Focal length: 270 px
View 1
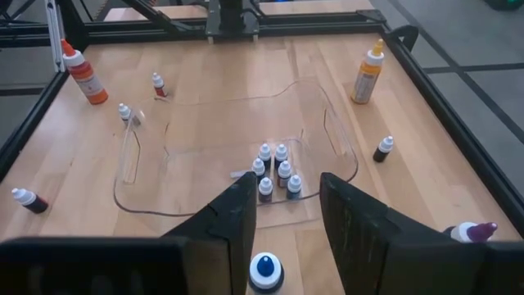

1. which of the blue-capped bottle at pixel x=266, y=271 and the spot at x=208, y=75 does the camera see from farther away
The spot at x=208, y=75.
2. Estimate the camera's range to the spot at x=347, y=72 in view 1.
566mm.
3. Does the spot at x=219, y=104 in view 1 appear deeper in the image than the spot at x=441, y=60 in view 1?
No.
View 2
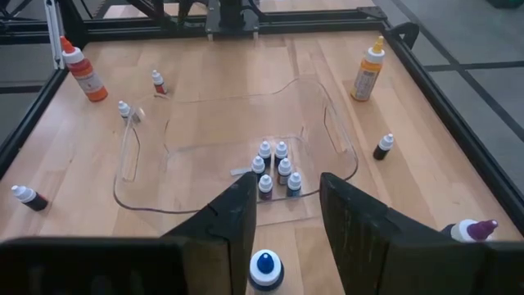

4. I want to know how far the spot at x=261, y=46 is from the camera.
621mm.
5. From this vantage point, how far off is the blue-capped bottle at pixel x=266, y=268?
227mm.
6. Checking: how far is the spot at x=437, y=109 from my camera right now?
475mm.
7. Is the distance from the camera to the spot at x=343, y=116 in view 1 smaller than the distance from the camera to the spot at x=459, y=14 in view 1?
Yes.
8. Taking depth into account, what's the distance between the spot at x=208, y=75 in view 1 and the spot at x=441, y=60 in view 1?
2382mm.
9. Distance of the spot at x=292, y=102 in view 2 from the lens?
498mm.
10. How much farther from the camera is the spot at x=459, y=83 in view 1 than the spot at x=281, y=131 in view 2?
1551mm.
